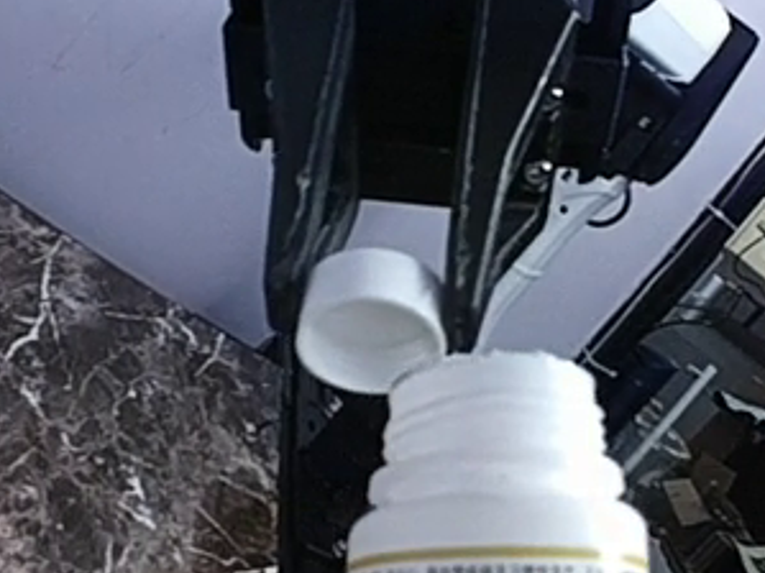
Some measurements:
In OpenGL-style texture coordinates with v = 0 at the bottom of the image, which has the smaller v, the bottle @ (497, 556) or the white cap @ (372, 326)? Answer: the bottle
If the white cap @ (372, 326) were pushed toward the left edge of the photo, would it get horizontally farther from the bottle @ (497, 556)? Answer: yes
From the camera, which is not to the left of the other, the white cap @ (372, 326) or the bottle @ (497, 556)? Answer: the bottle
